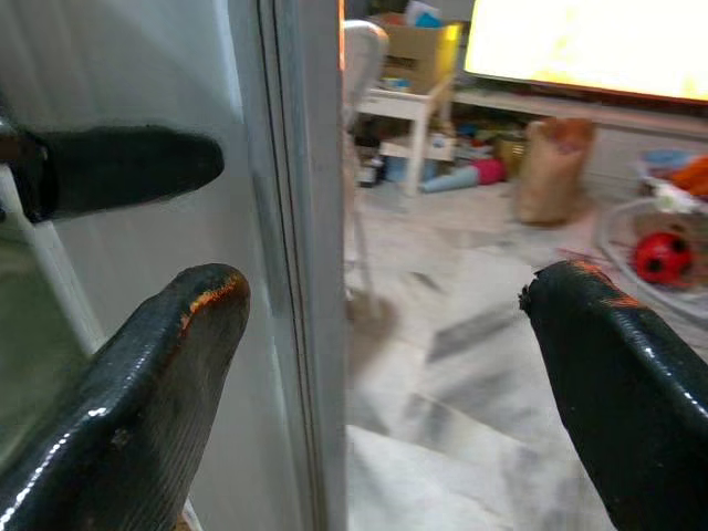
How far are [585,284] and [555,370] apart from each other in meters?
0.02

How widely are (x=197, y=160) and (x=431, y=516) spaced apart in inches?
32.82

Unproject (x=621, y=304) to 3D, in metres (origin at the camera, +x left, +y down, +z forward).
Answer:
(-0.045, 0.007, 0.075)

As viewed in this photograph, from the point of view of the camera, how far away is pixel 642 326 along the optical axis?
0.07 meters

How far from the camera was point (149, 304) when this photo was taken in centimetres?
7.3

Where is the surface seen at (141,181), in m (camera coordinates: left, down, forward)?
(0.077, -0.028, 0.162)

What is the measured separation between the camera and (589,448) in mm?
79

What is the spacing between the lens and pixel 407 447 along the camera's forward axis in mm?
907

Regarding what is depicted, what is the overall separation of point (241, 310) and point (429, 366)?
1.02 m

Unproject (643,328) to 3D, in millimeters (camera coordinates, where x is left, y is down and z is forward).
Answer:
(-45, 10, 69)

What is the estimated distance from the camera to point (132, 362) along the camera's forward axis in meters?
0.06

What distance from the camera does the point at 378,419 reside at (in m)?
0.95

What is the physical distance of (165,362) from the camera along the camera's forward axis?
0.209ft

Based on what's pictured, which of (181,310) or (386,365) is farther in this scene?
(386,365)

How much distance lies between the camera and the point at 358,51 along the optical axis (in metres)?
0.80

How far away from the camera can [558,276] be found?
9.3 cm

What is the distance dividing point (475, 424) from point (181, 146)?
0.93 m

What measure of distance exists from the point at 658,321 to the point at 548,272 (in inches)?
1.14

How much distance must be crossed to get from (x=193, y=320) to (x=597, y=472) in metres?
0.07
